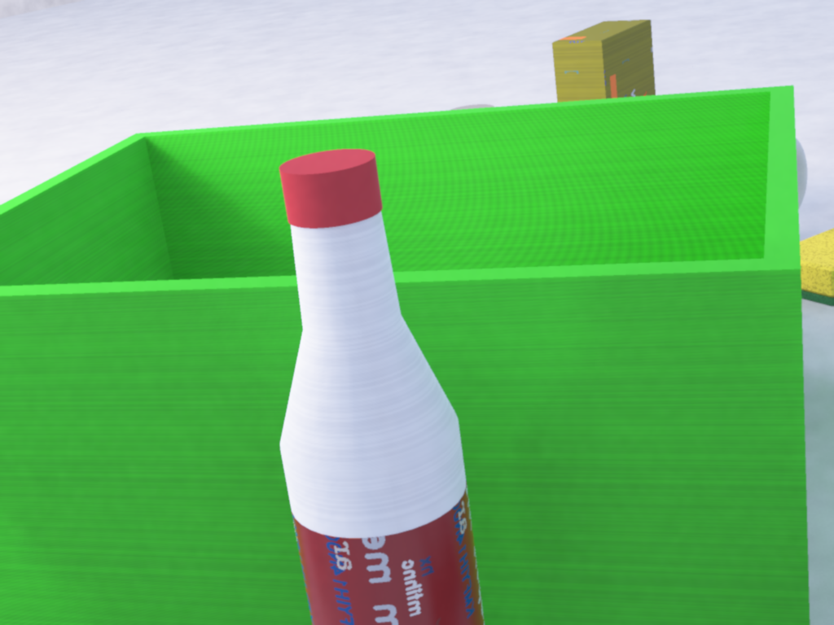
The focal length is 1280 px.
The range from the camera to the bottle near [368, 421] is 399 mm.
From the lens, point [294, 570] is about 529 mm away.
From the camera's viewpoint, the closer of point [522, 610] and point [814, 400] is point [522, 610].
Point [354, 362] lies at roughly 399 mm from the camera.
